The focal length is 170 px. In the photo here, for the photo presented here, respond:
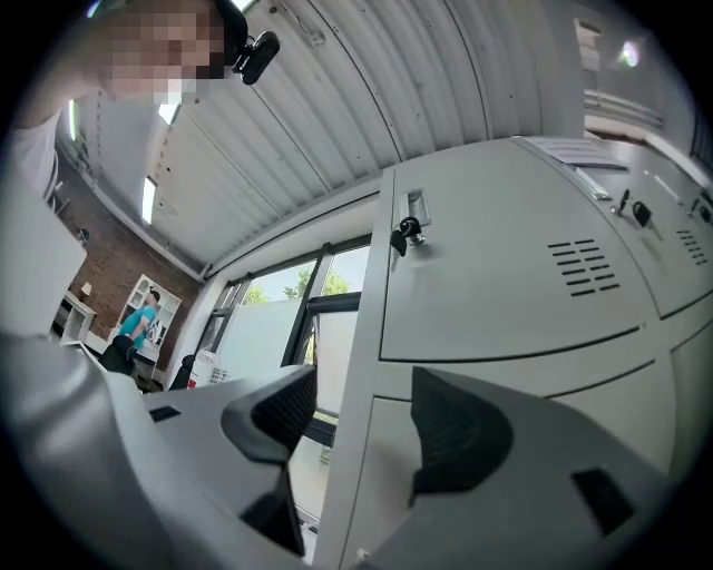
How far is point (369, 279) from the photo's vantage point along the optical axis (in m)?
0.204

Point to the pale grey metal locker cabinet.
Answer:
(513, 256)

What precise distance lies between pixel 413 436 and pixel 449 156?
1.539ft

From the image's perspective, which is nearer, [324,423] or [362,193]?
[324,423]

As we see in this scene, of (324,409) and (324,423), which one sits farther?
(324,409)

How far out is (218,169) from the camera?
1.305m

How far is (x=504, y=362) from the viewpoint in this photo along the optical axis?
0.095 metres

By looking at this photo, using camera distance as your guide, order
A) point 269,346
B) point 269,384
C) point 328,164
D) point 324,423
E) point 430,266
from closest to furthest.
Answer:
point 269,384 → point 430,266 → point 324,423 → point 328,164 → point 269,346

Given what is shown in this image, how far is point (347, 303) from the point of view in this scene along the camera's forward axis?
1151 millimetres

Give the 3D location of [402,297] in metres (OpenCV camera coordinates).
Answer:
(0.043, 0.013, 0.168)

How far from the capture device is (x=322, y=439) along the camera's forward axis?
710mm

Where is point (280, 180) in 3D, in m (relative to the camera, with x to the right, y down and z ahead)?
(-0.801, -1.044, 1.435)

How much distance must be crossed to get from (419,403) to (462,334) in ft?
0.234

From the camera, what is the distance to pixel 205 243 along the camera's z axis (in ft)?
8.104

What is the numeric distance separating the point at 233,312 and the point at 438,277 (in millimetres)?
2844

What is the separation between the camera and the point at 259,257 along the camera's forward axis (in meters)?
2.092

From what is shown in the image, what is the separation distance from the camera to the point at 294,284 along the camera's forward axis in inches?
70.22

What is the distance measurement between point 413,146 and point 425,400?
5.120 ft
